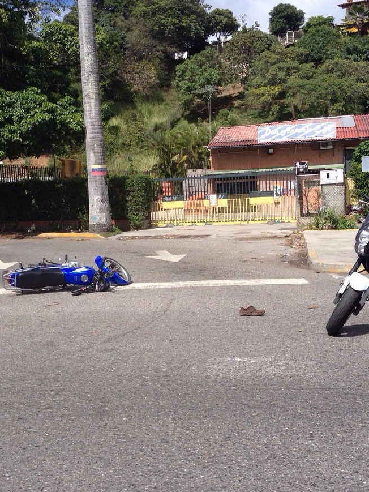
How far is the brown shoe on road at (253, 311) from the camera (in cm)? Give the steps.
Edges: (239, 310), (265, 311)
Actual size: about 31.7 cm
Apparent size = sqrt((265 - 239)^2 + (311 - 310)^2) = 26 px
Focal length: about 650 px
Distance = focal length * actual size / apparent size = 650 * 31.7 / 26 = 792.5 cm
